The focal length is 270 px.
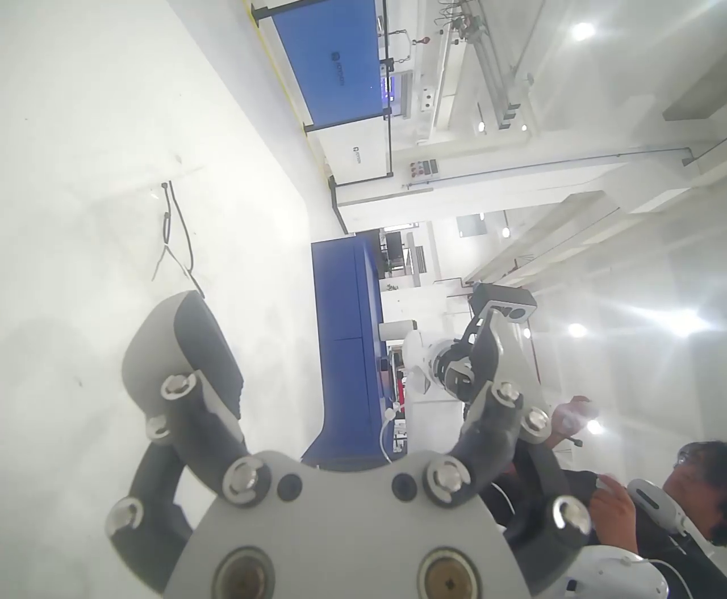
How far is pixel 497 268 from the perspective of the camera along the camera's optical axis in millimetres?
6954

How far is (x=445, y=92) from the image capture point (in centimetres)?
500.7

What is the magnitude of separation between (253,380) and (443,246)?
7369mm

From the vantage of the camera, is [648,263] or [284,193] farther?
[648,263]

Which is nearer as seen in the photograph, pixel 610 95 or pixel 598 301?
pixel 610 95

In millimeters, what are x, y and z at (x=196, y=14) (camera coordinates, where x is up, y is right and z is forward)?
(1643, -898, 1411)

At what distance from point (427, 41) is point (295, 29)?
10.632 feet

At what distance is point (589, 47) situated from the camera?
11.052 ft

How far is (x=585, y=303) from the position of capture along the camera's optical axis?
490.3 cm

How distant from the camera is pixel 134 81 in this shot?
0.749ft

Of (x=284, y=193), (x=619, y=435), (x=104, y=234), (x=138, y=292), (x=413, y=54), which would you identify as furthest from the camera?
(x=413, y=54)

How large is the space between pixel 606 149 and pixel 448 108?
9.047 ft

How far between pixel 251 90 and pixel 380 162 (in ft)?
8.599

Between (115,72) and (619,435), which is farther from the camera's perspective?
(619,435)

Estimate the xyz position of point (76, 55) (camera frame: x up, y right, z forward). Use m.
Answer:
(0.182, -0.206, 0.173)

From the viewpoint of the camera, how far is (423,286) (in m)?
7.268

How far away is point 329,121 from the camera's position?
3.455 meters

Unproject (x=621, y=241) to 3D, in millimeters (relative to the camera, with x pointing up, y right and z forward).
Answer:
(966, 4449, 4237)

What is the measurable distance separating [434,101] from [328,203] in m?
2.923

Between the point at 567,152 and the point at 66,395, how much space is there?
5.788 m

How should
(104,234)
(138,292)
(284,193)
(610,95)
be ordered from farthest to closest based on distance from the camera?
(610,95) → (284,193) → (138,292) → (104,234)

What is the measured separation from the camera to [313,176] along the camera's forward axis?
3650 mm

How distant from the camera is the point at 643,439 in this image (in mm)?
3556
